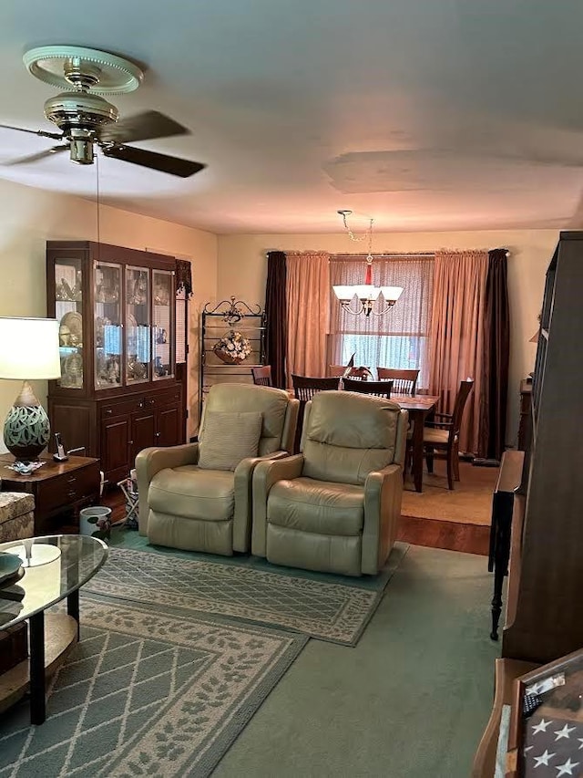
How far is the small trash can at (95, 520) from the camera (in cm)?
410.9
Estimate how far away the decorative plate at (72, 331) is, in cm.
507.4
